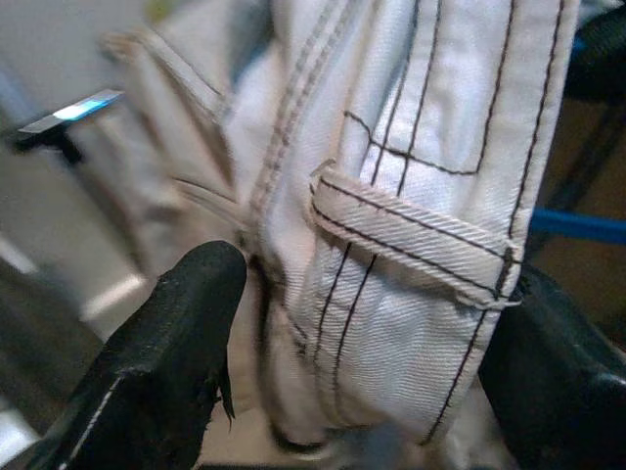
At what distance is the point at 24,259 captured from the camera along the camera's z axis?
0.868 meters

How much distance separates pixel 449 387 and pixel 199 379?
0.048m

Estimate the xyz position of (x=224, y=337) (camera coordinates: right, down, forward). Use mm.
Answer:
(-18, 20, 82)

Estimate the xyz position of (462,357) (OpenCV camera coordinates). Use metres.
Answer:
(0.028, 0.022, 0.074)

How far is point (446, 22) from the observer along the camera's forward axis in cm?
8.7

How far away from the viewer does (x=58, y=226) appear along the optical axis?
2.833 feet

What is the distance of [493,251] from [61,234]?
3.246 ft

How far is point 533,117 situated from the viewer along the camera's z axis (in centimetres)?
7.9

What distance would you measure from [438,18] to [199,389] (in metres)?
0.089

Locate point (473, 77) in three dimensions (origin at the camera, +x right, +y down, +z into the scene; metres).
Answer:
(0.034, -0.034, 0.082)

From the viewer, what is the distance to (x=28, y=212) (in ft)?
2.806

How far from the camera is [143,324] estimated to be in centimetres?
6.5

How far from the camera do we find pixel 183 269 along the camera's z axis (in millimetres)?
82

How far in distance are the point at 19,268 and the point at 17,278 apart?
2.6cm

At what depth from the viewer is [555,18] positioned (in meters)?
0.072

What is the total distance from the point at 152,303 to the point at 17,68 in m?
1.102

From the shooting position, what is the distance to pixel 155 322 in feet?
0.215

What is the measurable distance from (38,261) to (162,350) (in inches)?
39.27
